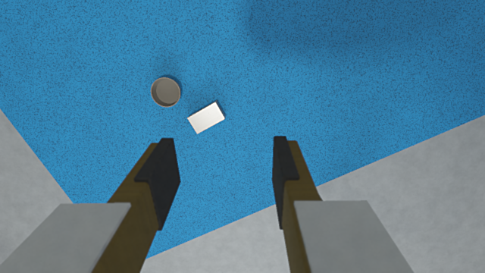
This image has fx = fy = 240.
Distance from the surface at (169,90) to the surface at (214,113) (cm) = 9.3
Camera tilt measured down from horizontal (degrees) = 74
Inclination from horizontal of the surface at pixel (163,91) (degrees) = 0
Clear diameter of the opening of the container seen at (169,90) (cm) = 4.9
